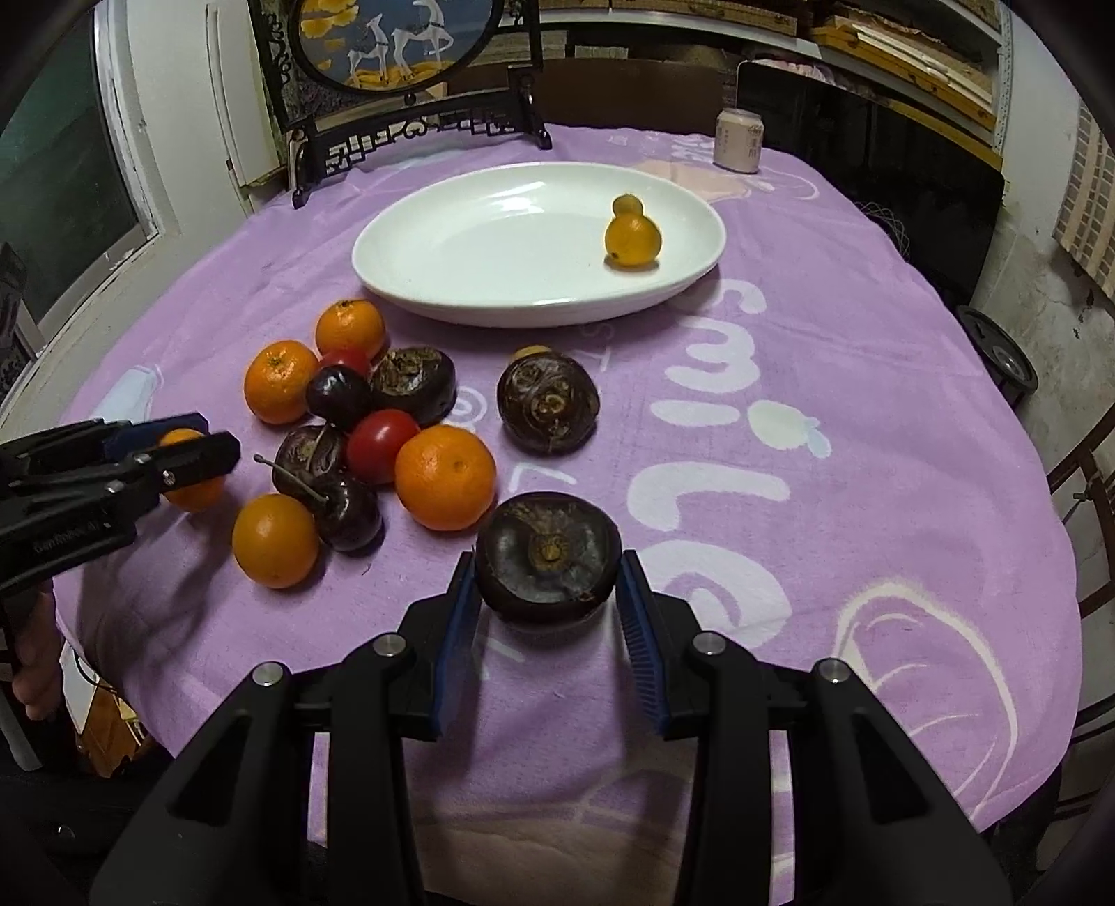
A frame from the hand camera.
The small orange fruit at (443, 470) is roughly 0.036m across.
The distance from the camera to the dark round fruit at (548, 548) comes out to 0.109m.
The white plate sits 0.283m from the camera.
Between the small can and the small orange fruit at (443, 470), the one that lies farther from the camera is the small can.
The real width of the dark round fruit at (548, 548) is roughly 0.037m.
